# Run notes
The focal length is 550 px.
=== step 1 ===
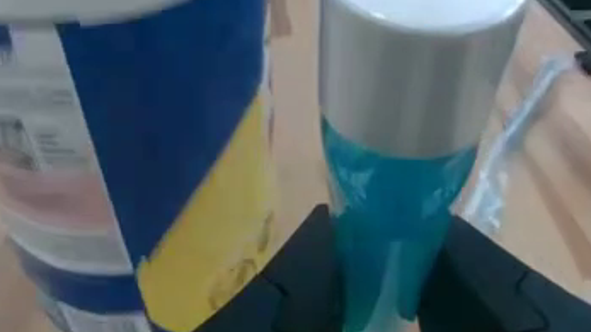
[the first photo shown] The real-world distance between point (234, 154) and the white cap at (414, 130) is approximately 13 cm.
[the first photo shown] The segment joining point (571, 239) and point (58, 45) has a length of 26 cm.
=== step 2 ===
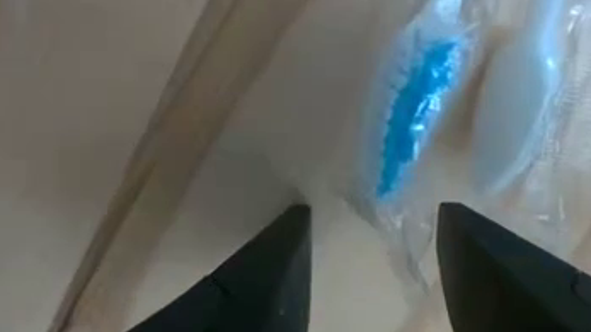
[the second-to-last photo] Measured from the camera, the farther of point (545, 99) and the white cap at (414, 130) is point (545, 99).
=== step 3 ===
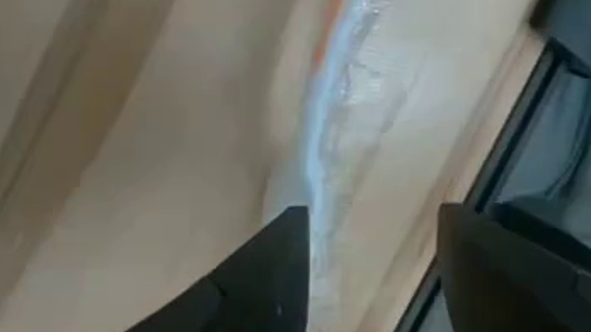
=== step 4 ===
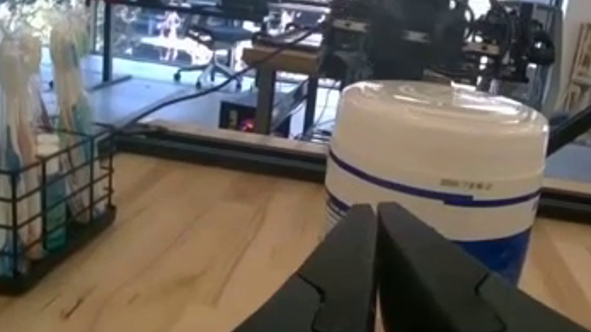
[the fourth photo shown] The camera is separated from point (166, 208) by 63 cm.
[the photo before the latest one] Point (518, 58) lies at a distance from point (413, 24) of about 5 cm.
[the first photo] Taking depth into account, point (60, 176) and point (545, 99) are 33 cm apart.
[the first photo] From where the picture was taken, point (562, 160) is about 33 cm away.
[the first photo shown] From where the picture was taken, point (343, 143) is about 6 cm away.
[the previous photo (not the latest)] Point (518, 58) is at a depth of 17 cm.
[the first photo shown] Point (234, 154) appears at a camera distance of 18 cm.
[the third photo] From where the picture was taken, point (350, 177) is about 15 cm away.
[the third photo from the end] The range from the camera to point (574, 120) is 12 cm.
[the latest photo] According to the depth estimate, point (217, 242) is 56 cm from the camera.
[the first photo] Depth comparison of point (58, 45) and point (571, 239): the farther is point (571, 239).
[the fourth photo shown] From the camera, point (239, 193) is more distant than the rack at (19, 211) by 23 cm.
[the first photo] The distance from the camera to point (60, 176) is 16 cm.
